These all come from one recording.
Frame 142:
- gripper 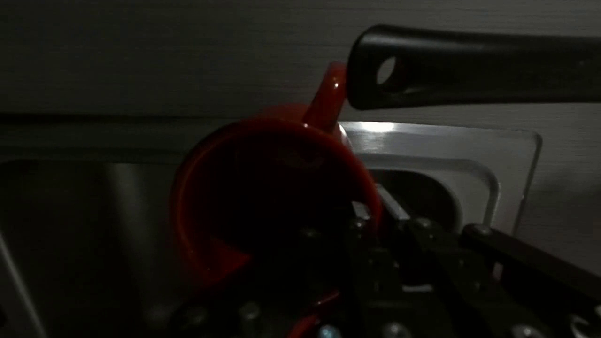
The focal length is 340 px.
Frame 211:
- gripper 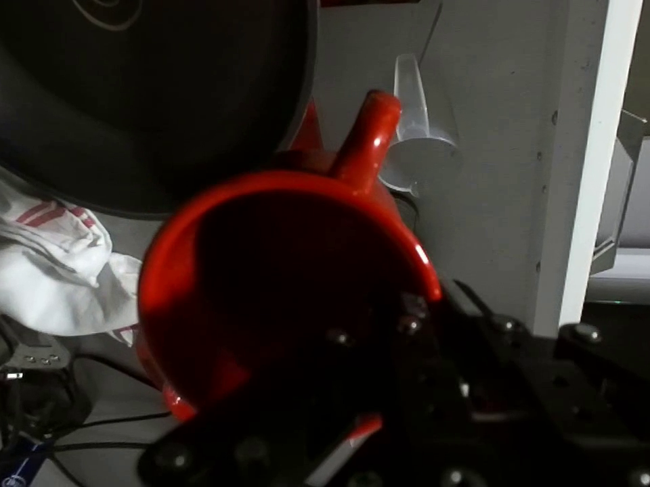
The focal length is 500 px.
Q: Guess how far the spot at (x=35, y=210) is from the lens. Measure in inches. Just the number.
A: 18.3
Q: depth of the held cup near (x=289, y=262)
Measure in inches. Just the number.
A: 8.3
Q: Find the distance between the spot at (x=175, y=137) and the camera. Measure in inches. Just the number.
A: 15.1
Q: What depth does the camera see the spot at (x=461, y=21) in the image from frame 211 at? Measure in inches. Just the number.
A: 17.9
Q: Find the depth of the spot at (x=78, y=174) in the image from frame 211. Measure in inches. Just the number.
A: 15.1
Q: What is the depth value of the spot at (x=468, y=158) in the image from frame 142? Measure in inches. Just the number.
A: 8.9
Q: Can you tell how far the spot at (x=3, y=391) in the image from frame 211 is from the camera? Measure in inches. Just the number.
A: 32.9
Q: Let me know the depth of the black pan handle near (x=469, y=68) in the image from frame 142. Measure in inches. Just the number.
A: 4.9
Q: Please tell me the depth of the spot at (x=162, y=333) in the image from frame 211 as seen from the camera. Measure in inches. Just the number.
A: 6.5
